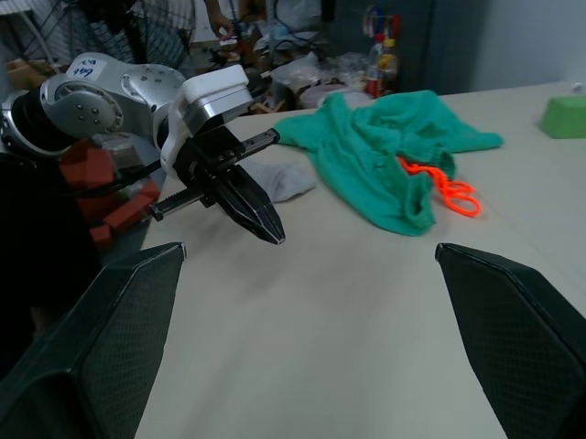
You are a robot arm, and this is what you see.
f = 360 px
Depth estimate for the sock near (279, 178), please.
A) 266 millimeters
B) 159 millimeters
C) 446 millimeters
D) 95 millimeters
C) 446 millimeters
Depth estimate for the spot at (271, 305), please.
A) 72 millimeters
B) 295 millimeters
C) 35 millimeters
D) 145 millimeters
B) 295 millimeters
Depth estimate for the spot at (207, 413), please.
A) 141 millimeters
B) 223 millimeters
B) 223 millimeters
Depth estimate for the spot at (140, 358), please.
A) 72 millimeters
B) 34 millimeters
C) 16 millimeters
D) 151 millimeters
A) 72 millimeters
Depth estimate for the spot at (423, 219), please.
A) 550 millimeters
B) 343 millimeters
B) 343 millimeters
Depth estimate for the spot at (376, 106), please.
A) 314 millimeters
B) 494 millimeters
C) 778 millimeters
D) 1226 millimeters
B) 494 millimeters
